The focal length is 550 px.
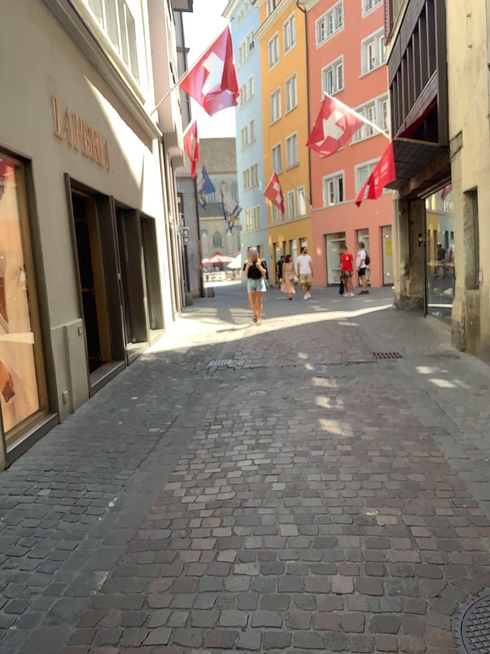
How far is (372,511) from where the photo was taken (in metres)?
2.92

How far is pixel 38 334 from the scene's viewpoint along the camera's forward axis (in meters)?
4.78

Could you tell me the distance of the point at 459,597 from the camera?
2182 mm

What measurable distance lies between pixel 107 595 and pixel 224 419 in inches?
101

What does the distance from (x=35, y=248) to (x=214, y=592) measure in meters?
3.53

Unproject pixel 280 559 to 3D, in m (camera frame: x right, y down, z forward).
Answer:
(0.16, 1.06, 2.49)

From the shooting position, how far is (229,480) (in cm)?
345

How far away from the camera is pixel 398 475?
3.39 metres

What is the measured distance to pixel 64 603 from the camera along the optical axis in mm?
2285

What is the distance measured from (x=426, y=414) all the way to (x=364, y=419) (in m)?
0.53

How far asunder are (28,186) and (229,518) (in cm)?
337

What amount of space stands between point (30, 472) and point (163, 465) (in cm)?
88

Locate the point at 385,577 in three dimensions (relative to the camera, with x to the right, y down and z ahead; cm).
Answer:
(59, 106, 231)

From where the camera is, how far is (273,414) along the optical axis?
488cm

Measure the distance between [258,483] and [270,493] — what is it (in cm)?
18

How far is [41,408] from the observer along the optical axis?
16.1 feet

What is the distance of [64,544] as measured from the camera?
2773mm

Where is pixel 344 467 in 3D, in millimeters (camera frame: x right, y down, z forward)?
(635, 918, 3543)
